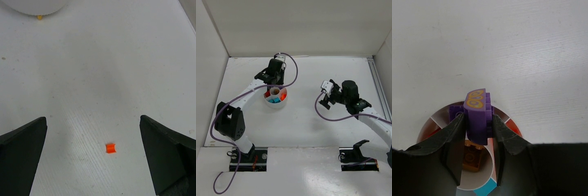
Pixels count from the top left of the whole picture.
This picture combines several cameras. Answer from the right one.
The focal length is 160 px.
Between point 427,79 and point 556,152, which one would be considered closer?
point 556,152

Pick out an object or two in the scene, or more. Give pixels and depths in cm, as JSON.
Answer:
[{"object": "purple lego", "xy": [476, 110], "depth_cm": 12.7}, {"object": "round white dish", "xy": [435, 118], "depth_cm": 20.2}, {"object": "brown brick", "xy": [472, 156], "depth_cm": 22.1}]

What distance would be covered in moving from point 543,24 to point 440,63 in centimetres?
19.9

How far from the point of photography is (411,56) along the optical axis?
0.291 m

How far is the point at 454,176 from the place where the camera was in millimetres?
86

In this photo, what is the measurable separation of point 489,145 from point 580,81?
0.216 meters

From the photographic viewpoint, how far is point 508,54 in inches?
11.52

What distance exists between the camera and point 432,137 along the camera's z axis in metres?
0.090

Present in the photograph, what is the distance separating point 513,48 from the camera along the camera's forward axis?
0.959 ft

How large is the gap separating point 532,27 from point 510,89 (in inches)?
4.60

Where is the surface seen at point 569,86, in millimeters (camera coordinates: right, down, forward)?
(146, -20, 296)

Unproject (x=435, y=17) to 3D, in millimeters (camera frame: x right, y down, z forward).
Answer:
(-100, -147, 289)

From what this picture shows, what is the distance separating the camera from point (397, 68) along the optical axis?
29.2cm

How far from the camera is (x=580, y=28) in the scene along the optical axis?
29.2 cm

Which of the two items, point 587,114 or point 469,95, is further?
point 587,114

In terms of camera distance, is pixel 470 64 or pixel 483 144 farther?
pixel 470 64

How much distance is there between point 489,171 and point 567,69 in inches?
8.90

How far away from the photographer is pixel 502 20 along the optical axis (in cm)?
29.0
